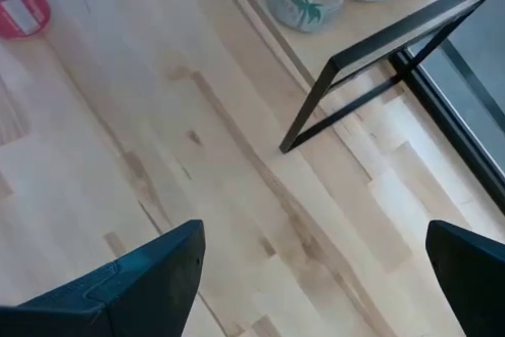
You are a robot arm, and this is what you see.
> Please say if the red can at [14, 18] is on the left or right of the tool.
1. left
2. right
1. left
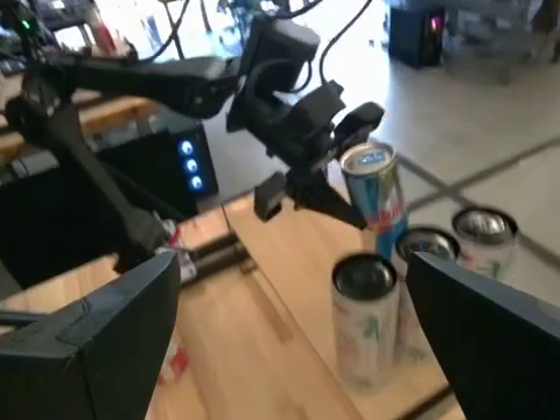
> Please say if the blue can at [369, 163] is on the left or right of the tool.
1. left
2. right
2. right
